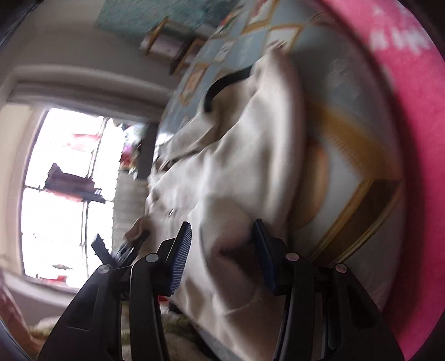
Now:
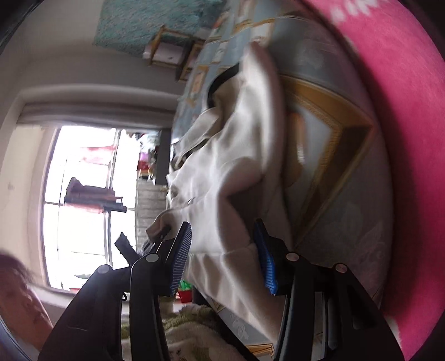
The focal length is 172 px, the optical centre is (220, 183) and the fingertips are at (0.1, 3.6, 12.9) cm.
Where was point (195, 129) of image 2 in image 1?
[186, 133]
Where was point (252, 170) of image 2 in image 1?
[253, 205]
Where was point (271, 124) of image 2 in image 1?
[285, 152]
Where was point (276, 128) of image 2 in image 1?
[291, 158]
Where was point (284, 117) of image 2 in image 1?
[303, 147]
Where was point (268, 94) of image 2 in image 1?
[285, 114]
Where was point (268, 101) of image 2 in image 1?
[284, 122]
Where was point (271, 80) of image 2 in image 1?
[292, 97]
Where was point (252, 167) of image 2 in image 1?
[254, 201]
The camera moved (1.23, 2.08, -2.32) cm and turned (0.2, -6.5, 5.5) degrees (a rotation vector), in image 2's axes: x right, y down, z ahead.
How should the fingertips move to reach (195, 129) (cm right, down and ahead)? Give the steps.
Match in image 1: (186, 133)
Lens distortion: small
Corrected for the turn = (186, 133) rotated by (-0.2, 6.5, -5.5) degrees = (201, 137)
Disparity in y = 137 - 129 = 8 px, too small to triangulate
Estimated depth ≈ 26.6 cm
Right of the camera ≈ -4.0 cm
Down from the camera ≈ -8.8 cm
Offset = (right, down, depth) - fingertips = (-4.0, -8.8, 26.6) - (0.1, 3.6, 12.9) = (-4.1, -12.4, 13.7) cm
Would the fingertips close on that exact spot? no
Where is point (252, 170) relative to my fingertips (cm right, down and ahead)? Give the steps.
Match in image 1: (253, 205)
Lens distortion: small
Corrected for the turn = (253, 205) rotated by (-0.2, 6.5, -5.5) degrees = (276, 202)
Disparity in y = 202 - 170 = 32 px
Pixels from centre = 202 - 183 = 19 px
Depth = (focal length * move down - pixels from centre * move ahead) / disparity = (172 * 2.08 - 19 * (-2.32)) / 32 = (357.76 - (-44.08)) / 32 = 401.84 / 32 = 12.6 cm
Right of the camera = (x - centre x) * depth / focal length = (252 - 220) * 12.6 / 172 = 2.3 cm
Down from the camera = (y - centre y) * depth / focal length = (170 - 183) * 12.6 / 172 = -1.0 cm
Offset = (right, down, depth) - fingertips = (2.3, -1.0, 12.6) - (0.1, 3.6, 12.9) = (2.2, -4.6, -0.3) cm
Would the fingertips close on that exact spot? no
